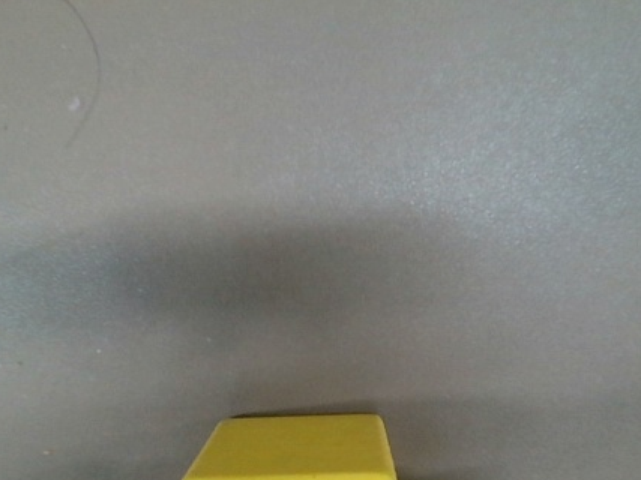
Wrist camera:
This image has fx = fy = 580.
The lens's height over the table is 17 centimetres.
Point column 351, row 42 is 0 centimetres above the table.
